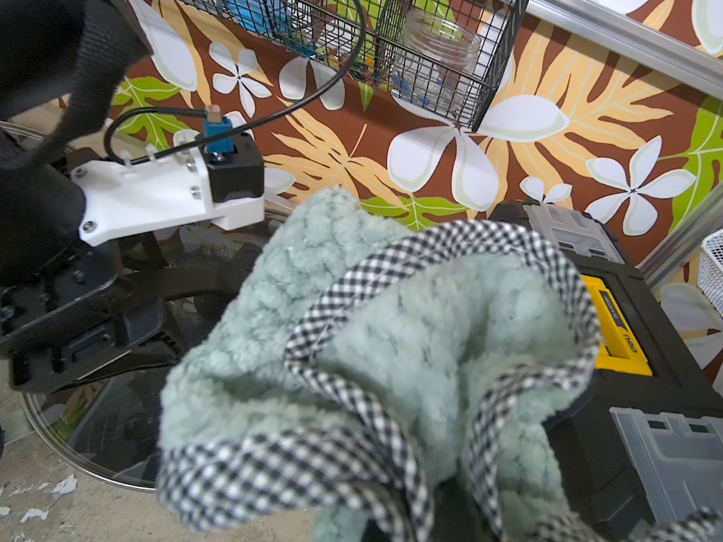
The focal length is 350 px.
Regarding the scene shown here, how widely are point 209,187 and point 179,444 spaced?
6.88 inches

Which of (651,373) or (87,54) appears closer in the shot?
(87,54)

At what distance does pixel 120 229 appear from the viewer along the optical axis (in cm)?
20.9

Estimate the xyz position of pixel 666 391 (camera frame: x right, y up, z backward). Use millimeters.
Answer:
(285, -105, -291)

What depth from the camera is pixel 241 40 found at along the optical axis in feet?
1.764

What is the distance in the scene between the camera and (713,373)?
37.3cm

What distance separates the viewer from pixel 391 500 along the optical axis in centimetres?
6.4

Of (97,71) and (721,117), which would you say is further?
(721,117)

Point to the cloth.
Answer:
[375,345]

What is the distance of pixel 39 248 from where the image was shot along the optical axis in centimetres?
19.2

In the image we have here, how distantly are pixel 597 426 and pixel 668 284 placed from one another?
15.04 inches

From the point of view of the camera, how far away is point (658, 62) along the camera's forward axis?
1.142 feet

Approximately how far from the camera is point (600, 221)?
0.475 meters

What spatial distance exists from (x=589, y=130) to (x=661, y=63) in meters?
0.103

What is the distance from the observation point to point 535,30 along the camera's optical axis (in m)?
0.396

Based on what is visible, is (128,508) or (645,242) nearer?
(128,508)

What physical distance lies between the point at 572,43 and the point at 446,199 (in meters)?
0.262

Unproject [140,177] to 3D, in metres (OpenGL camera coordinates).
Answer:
(-0.123, 0.050, -0.223)
